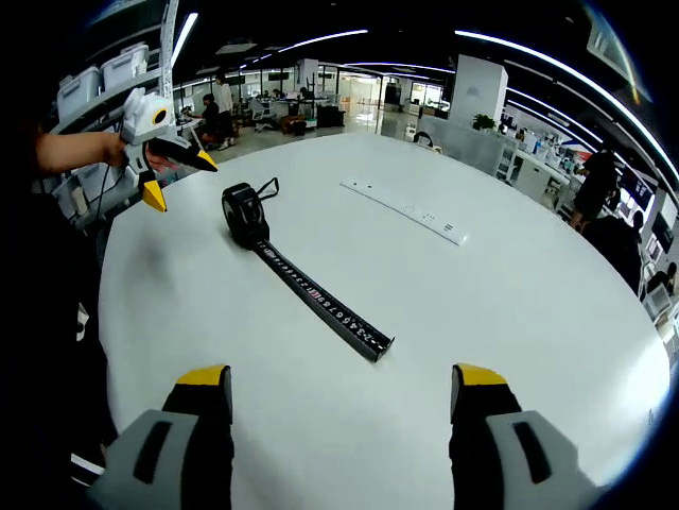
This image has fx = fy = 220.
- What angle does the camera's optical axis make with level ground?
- About 42°.
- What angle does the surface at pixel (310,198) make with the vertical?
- About 90°.
